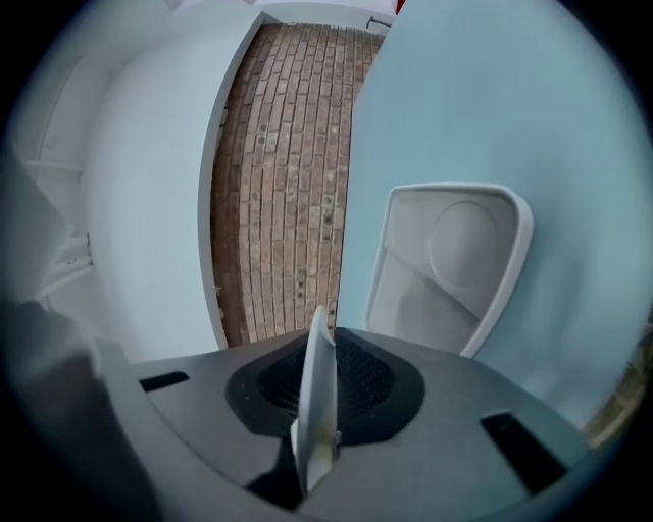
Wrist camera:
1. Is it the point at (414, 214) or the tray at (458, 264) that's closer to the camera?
That's the tray at (458, 264).
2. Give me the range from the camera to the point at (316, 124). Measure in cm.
Depth: 68.3 cm.
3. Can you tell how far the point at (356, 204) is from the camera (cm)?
61.4 cm.
